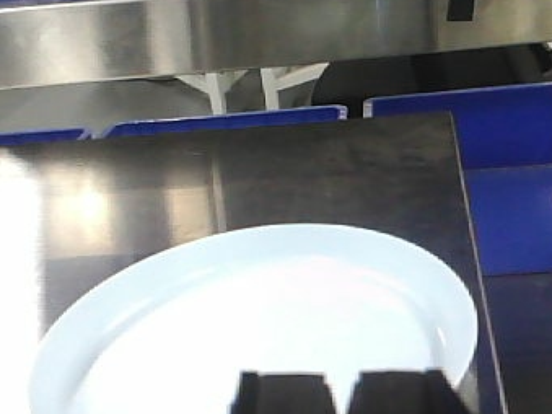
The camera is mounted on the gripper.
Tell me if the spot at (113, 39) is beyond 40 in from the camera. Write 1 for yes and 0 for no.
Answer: 0
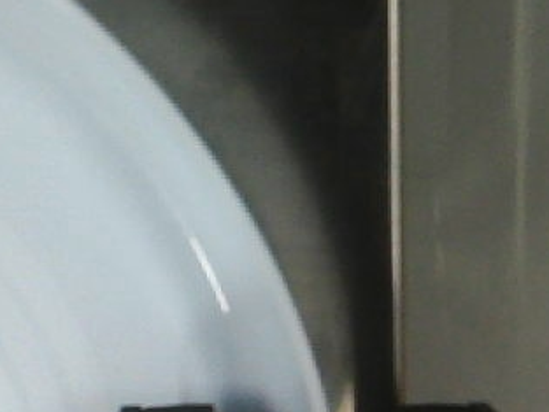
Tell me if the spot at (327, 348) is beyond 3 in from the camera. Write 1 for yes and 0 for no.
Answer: 1
